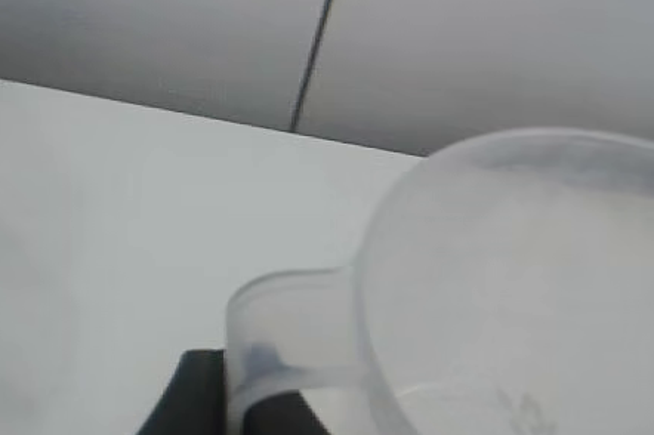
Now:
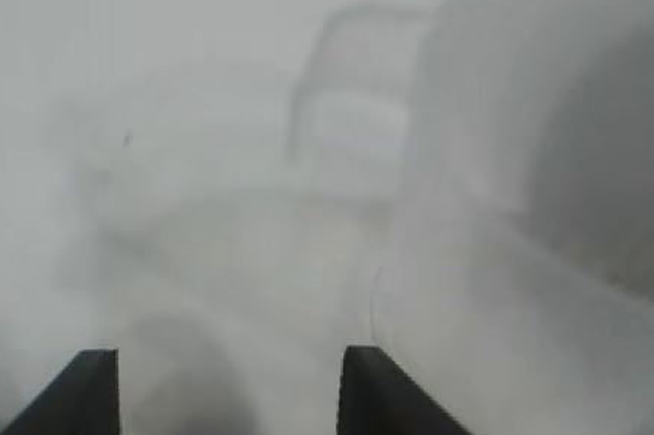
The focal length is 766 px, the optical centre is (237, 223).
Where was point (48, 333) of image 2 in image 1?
out of view
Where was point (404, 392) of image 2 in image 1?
on the gripper
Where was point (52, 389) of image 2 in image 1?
on the gripper
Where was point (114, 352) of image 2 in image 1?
on the gripper
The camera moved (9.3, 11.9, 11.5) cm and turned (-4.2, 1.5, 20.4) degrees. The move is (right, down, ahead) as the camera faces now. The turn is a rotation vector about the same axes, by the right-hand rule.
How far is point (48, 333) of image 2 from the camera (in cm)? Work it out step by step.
Match in image 1: out of view, so can't triangulate
Depth ≈ 18.2 cm
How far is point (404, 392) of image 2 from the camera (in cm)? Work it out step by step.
Match in image 1: it moves with the camera, so can't triangulate
Depth ≈ 10.2 cm
